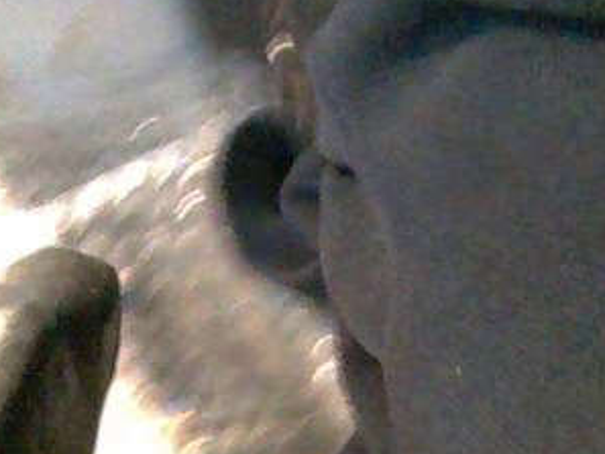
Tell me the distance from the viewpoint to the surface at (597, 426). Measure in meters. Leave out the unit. 0.065
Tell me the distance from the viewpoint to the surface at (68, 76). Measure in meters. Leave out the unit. 0.246
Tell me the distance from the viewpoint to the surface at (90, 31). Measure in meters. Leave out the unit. 0.254
